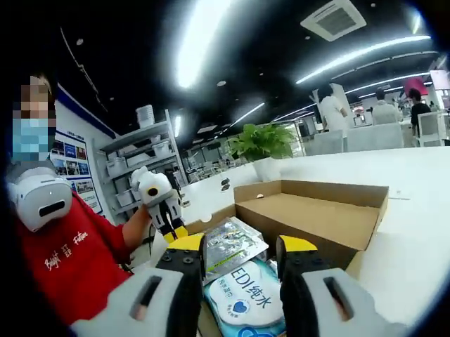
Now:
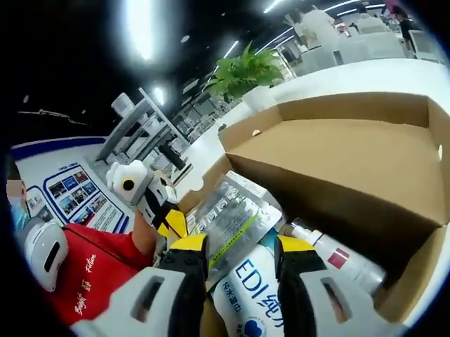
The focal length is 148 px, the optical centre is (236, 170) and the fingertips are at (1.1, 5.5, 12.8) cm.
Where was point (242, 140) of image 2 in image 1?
[249, 198]
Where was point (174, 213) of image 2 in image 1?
[182, 230]
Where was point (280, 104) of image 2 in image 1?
[284, 180]
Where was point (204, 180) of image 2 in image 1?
[213, 217]
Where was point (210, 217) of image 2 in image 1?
[213, 242]
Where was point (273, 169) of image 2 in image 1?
[267, 220]
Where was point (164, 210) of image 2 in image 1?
[174, 223]
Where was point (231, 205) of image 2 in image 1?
[232, 237]
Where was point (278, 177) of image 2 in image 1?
[269, 226]
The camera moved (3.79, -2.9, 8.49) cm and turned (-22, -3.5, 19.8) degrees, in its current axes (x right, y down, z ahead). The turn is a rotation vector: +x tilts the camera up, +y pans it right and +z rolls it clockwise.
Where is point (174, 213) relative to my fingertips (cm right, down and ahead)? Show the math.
In image 1: (182, 230)
Lens distortion: too large to triangulate
Estimated depth: about 21.7 cm
Right of the camera: about -10.0 cm
Down from the camera: about 7.0 cm
Offset = (right, down, depth) - fingertips = (-10.0, 7.0, 21.7) - (1.1, 5.5, 12.8) = (-11.1, 1.5, 8.9) cm
If I closed now, would that point be between the fingertips? no
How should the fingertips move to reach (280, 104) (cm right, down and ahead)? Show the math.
In image 1: (284, 180)
Lens distortion: small
With the camera's turn undone = (284, 180) rotated by (22, 3.5, -19.8) degrees = (288, 101)
Parallax in x = 288 - 280 = 8 px, too small to triangulate
Estimated depth: about 28.0 cm
Right of the camera: about 9.1 cm
Down from the camera: about -14.0 cm
Offset = (right, down, depth) - fingertips = (9.1, -14.0, 28.0) - (1.1, 5.5, 12.8) = (8.0, -19.5, 15.2) cm
If I closed now, would that point be between the fingertips? no
